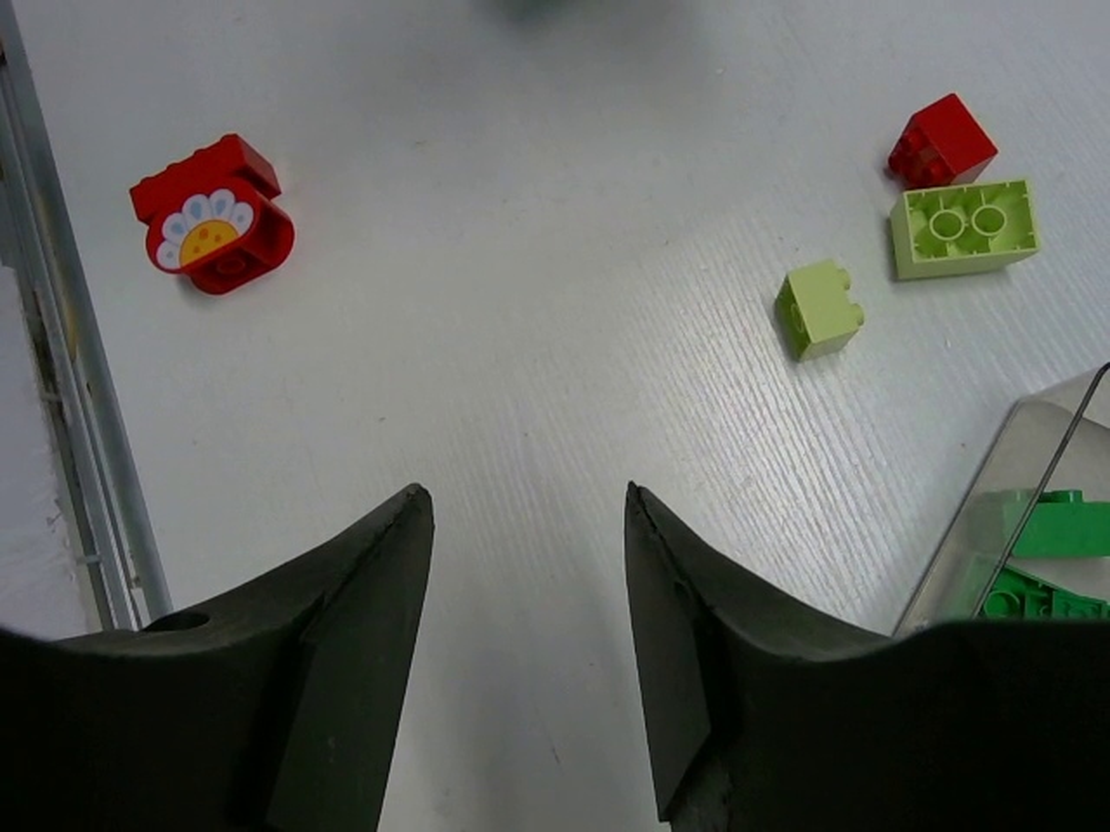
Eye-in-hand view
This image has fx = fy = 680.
* **the yellow-green brick near (961, 229) grasp width:** 36 mm
